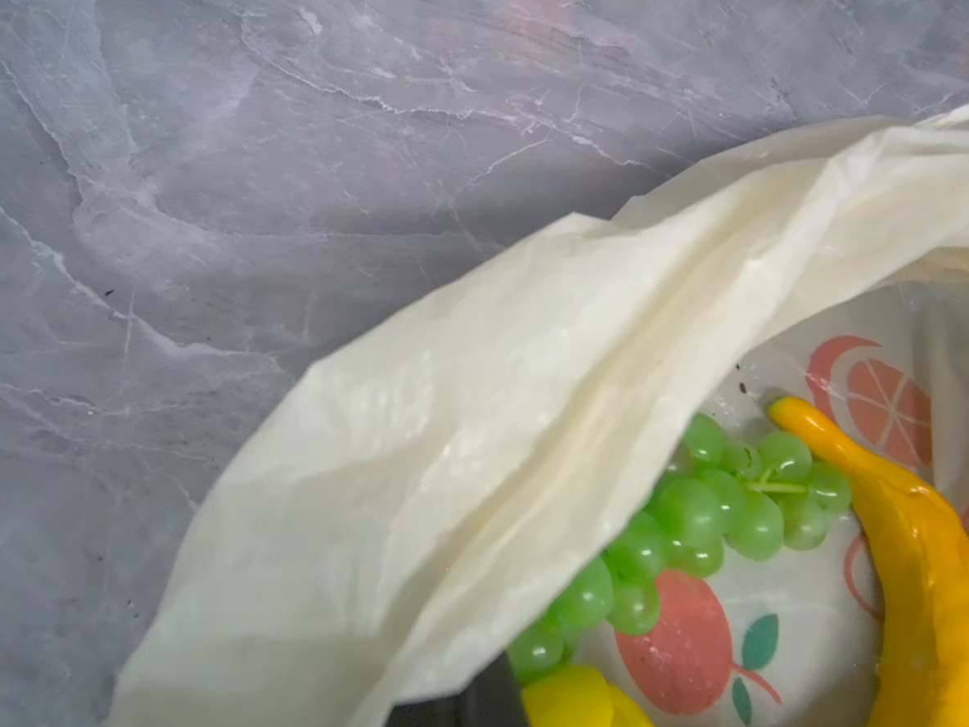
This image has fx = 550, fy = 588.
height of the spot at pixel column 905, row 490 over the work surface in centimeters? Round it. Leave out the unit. 2
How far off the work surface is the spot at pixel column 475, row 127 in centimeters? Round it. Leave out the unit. 0
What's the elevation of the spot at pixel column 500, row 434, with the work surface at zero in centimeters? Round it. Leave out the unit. 13
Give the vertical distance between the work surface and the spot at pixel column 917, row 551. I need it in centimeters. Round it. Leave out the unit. 2
